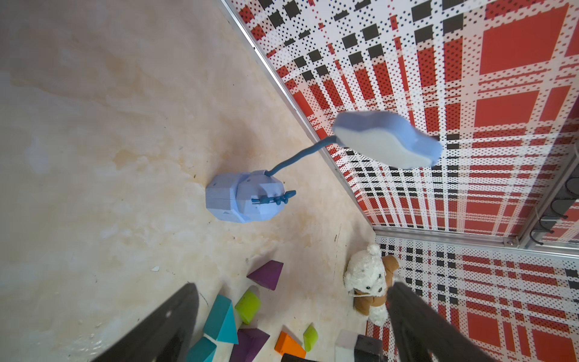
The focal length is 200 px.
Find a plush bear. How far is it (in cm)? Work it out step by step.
Position in the image: (368, 275)
Edges: (362, 314), (377, 244)
Size in pixels = √((377 − 362)² + (314 − 244)²) = 72 px
Physical size ≈ 21.6 cm
Distance from the camera = focal length × physical size / size in pixels = 200 × 21.6 / 72 = 60.0 cm
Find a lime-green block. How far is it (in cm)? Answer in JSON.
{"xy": [248, 306], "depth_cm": 29.8}
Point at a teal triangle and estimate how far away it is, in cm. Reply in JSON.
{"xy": [228, 333], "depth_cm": 25.0}
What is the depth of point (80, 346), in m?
0.170
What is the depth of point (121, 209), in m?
0.194
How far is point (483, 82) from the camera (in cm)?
32.3
